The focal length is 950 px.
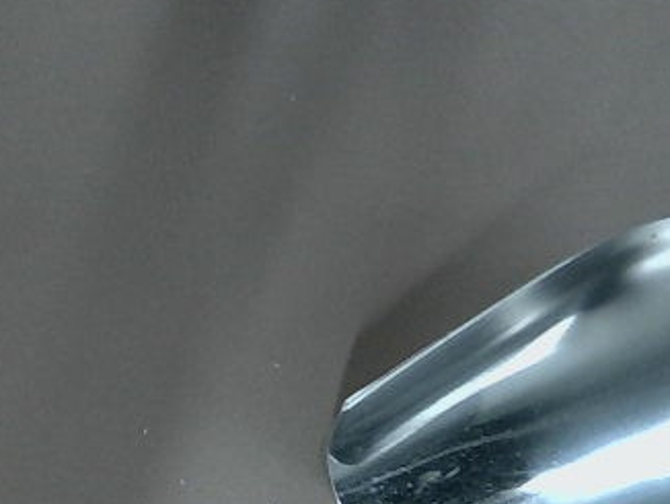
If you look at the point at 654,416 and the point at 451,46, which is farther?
the point at 451,46

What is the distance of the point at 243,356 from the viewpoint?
28.0 centimetres

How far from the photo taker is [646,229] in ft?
0.828

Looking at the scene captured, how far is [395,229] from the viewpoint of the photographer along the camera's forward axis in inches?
11.18

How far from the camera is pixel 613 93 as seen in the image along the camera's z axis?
289 millimetres

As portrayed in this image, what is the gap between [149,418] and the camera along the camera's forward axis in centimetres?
27.8

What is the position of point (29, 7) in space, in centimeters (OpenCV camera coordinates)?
(-8.9, -7.1, 27.9)

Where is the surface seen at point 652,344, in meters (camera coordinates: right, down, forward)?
(0.085, 0.025, 0.263)

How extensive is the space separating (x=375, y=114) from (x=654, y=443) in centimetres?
12.1

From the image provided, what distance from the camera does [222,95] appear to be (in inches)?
11.10

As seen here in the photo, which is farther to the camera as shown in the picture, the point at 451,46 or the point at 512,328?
the point at 451,46

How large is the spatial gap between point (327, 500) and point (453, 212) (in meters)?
0.093

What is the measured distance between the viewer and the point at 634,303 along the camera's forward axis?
0.857ft

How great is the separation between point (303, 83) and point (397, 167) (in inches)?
1.45

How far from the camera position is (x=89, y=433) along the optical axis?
27.7cm

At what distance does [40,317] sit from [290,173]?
8.6 centimetres

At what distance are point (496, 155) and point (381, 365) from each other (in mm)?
70

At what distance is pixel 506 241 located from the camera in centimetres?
28.6

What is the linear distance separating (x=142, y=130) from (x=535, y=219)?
4.65 inches

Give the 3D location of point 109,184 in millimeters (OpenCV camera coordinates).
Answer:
(-66, -20, 279)
